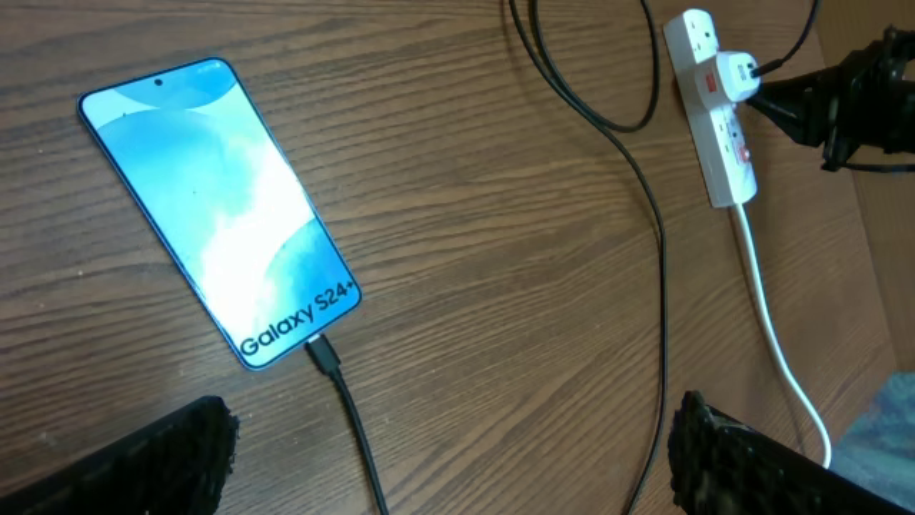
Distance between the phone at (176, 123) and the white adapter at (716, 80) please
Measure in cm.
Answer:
45.7 cm.
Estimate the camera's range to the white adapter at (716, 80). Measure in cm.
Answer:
44.5 cm.
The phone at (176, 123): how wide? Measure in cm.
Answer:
7.6 cm.
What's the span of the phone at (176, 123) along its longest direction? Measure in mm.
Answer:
157 mm.
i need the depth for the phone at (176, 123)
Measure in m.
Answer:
0.236 m.
